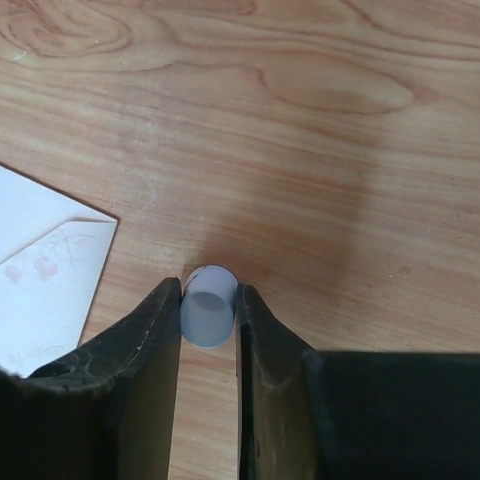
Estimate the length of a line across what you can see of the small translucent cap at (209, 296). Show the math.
Actual size ≈ 2.7 cm
Endpoints: (202, 347), (214, 265)
Size in pixels = √((214 - 202)² + (347 - 265)²) = 83 px
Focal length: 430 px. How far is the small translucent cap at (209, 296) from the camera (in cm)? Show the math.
Depth = focal length · actual size / size in pixels = 430 · 2.7 / 83 = 14.0 cm
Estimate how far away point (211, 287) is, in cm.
13.8
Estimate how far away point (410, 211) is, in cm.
13.3
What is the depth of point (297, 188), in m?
0.137
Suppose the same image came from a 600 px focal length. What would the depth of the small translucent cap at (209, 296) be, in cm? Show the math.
Depth = focal length · actual size / size in pixels = 600 · 2.7 / 83 = 19.5 cm
